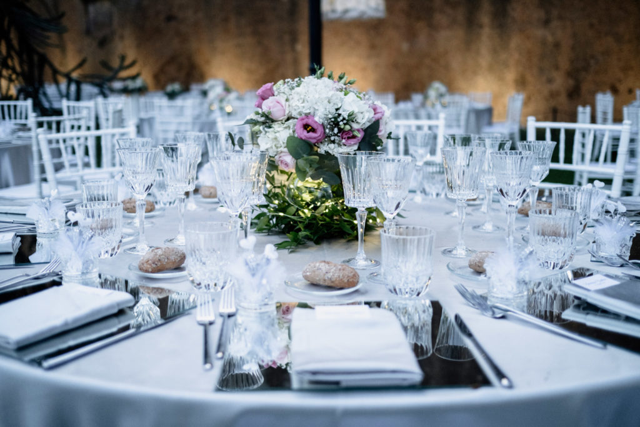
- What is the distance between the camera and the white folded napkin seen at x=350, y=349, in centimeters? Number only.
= 107
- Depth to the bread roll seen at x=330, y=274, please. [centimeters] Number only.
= 133
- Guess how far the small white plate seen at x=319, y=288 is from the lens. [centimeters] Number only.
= 134
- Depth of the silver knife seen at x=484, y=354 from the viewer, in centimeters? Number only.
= 110
